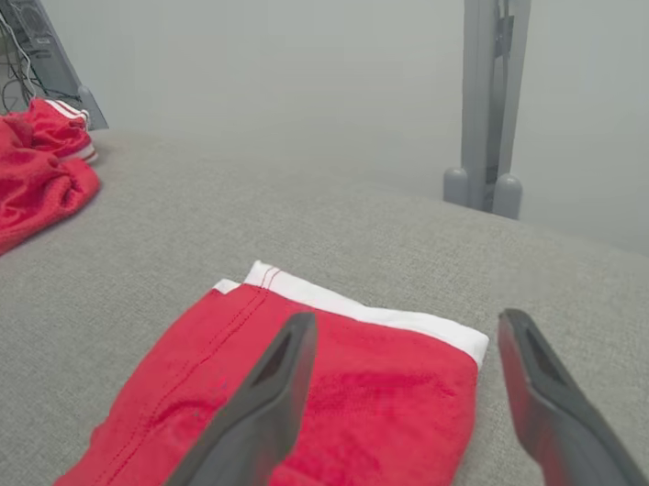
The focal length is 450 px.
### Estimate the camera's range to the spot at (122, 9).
948 mm

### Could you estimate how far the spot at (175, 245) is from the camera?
372 mm

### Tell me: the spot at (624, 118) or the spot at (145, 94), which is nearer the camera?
the spot at (624, 118)

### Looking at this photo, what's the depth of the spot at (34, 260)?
386 mm

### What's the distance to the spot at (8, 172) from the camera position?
424 mm

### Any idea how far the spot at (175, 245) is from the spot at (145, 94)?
820 mm

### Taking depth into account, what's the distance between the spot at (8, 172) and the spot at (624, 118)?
610 mm

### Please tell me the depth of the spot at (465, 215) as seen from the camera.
374 mm

